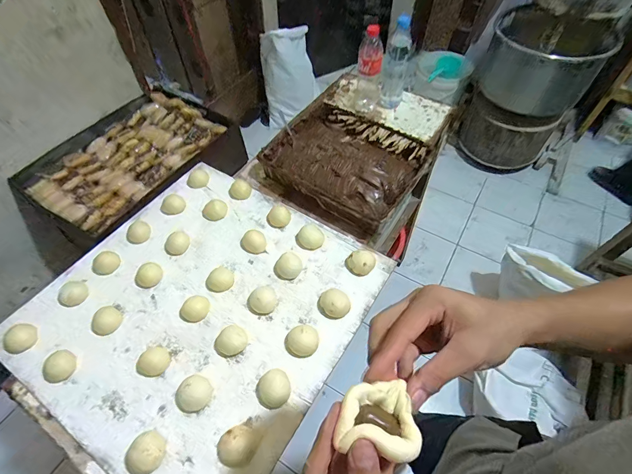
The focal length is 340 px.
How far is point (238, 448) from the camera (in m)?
0.492
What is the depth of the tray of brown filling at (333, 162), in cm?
85.7
